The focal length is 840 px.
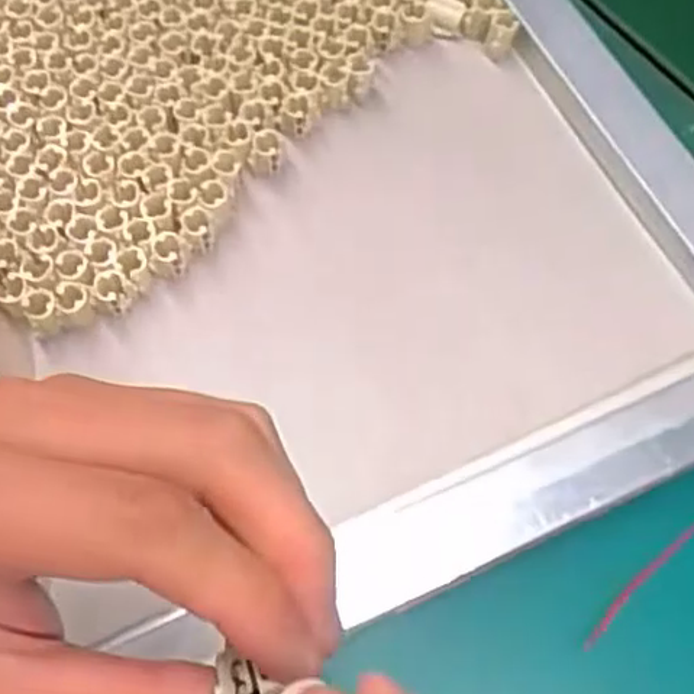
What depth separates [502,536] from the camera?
1.077ft

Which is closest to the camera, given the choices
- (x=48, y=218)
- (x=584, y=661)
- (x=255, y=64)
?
(x=584, y=661)

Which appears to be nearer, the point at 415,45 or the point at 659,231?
the point at 659,231

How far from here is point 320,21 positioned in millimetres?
416

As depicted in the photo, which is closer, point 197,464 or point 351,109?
point 197,464

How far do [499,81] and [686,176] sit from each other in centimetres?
10.4

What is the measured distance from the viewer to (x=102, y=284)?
357 mm

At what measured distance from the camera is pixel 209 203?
37.4cm

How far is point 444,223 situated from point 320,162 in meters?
0.068

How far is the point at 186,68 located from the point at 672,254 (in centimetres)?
24.5

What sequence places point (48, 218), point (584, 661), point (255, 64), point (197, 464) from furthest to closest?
point (255, 64), point (48, 218), point (584, 661), point (197, 464)

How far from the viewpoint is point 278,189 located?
40.1 centimetres

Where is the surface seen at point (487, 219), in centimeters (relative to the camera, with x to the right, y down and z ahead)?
(7.0, -6.4, 41.9)

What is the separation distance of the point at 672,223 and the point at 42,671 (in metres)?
0.323

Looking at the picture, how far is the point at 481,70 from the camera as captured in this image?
0.434 metres

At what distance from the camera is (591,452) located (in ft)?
1.104

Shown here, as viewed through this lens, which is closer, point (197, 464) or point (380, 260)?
point (197, 464)

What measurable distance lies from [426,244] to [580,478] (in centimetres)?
14.2

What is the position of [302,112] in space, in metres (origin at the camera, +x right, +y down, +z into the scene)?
(-0.022, -0.113, 0.397)

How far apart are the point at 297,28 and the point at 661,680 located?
327 mm

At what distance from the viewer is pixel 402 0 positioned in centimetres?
42.2

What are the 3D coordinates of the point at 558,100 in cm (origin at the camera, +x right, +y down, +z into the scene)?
(10.5, -12.3, 41.8)

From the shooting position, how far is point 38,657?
178 millimetres
